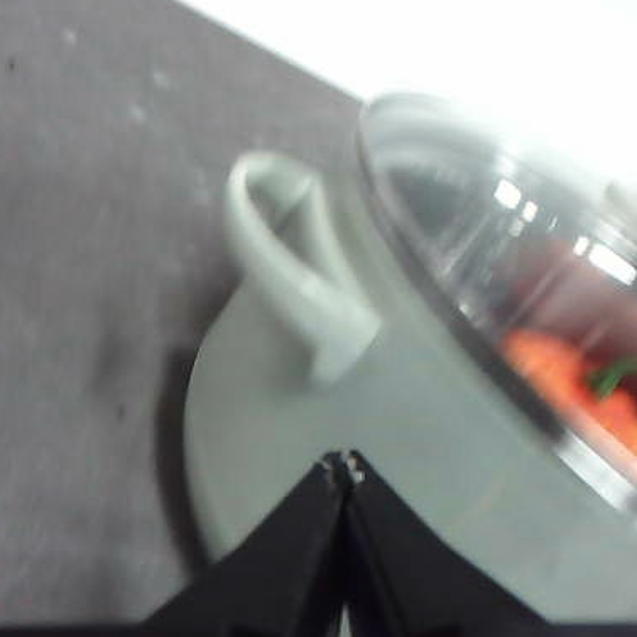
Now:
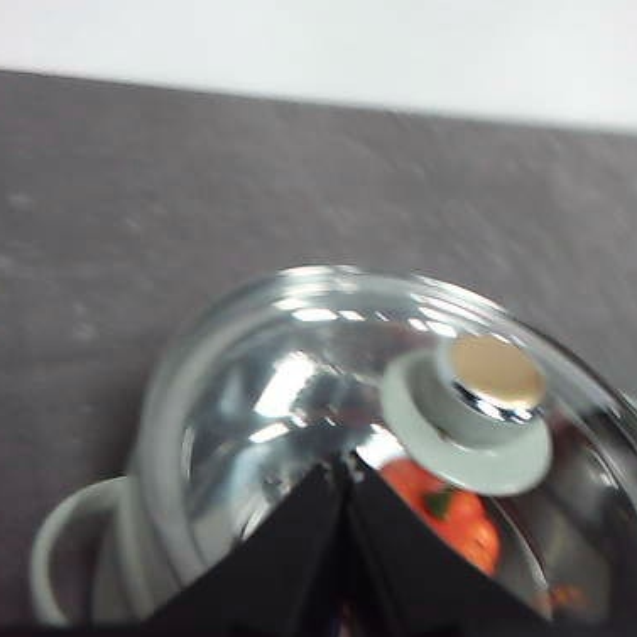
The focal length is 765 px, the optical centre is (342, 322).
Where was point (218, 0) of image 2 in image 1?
[378, 1]
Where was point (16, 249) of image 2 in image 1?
[150, 108]
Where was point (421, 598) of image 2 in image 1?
on the gripper
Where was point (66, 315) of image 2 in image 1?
[188, 173]
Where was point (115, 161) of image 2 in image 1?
[249, 92]
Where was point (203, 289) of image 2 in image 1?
hidden
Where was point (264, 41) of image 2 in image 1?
[403, 56]
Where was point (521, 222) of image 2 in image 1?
hidden
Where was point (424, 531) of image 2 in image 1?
on the gripper
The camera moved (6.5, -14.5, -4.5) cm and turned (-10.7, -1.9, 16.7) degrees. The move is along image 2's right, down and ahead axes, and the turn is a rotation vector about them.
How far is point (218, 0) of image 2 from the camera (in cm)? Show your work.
Same point in image 1: (378, 1)
Lens distortion: small
With the camera's turn undone = (378, 1) rotated by (10.7, 1.9, -16.7) degrees = (282, -182)
Shift in y = -182 - 0 = -182 px
Pixels from centre = -182 - 322 = -504 px
Depth = (focal length * move down - pixels from centre * move ahead) / shift = (765 * (-14.5) - (-504) * (-4.5)) / (-182) = (-11092.5 - 2268) / (-182) = -13360.5 / (-182) = 73.4 cm
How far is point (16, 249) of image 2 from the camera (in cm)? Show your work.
Same point in image 1: (150, 108)
Lens distortion: small
With the camera's turn undone = (150, 108) rotated by (10.7, 1.9, -16.7) degrees = (87, 15)
Shift in y = 15 - 249 = -234 px
Pixels from centre = 15 - 322 = -307 px
Depth = (focal length * move down - pixels from centre * move ahead) / shift = (765 * (-14.5) - (-307) * (-4.5)) / (-234) = (-11092.5 - 1381.5) / (-234) = -12474 / (-234) = 53.3 cm
